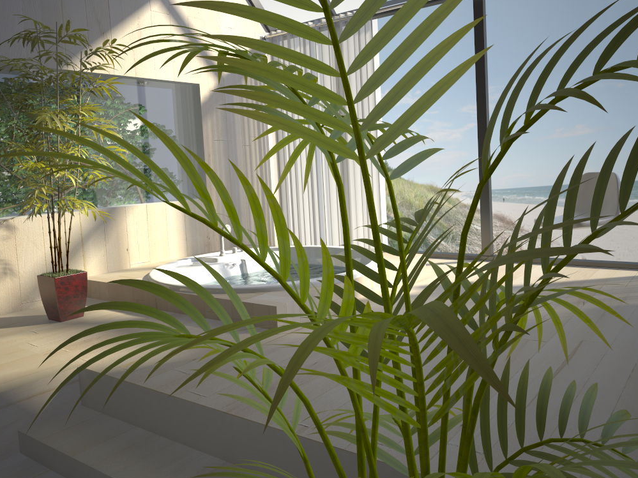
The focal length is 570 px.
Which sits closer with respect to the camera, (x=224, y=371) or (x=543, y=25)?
(x=224, y=371)

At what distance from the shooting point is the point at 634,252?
42.6 ft

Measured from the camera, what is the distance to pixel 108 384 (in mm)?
2356

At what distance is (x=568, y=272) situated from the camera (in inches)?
151

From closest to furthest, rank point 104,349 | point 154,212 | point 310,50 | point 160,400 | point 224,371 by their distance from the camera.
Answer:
point 160,400, point 224,371, point 104,349, point 154,212, point 310,50

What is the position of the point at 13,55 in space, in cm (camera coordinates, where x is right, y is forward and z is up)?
(-193, 350, 116)

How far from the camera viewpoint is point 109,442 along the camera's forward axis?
7.06ft

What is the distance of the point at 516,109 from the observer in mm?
13595

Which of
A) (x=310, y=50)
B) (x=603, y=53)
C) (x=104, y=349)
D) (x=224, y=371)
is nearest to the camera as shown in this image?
(x=603, y=53)

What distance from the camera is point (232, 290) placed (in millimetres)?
671

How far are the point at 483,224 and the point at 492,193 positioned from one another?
10.1 metres

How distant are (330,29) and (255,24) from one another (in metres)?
5.10

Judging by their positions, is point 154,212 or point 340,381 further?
point 154,212

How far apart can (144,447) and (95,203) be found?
7.93ft

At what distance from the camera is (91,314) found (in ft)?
11.2

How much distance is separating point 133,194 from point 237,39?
4.01 meters

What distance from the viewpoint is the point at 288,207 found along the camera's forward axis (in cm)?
542

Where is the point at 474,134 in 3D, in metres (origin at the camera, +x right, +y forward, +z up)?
(3.86, 13.90, 2.60)

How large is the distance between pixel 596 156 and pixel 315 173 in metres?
10.3

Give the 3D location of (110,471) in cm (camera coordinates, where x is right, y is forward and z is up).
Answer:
(-70, 194, -78)

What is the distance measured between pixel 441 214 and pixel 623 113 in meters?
4.68

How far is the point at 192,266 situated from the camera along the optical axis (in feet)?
13.7

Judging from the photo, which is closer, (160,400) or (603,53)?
(603,53)
